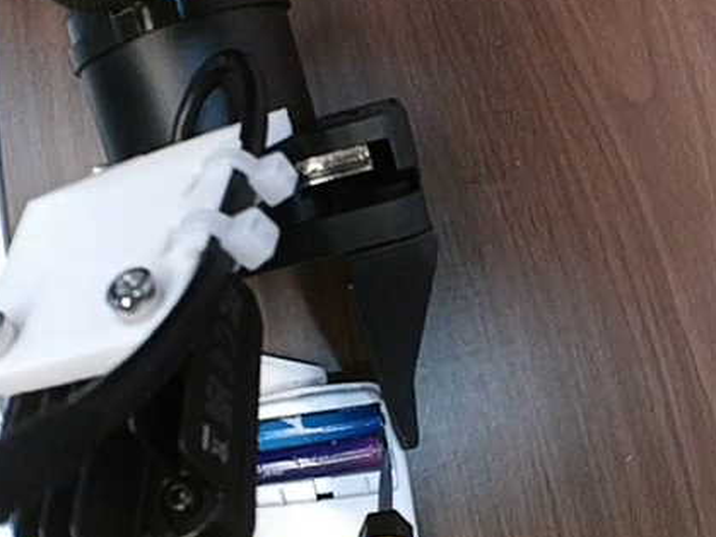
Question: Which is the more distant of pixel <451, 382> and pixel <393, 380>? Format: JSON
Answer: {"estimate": "pixel <451, 382>"}

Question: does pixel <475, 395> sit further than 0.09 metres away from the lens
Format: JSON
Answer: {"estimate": true}

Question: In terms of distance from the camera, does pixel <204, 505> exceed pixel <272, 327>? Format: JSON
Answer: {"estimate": false}

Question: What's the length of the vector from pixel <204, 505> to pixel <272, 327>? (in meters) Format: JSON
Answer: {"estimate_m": 0.138}

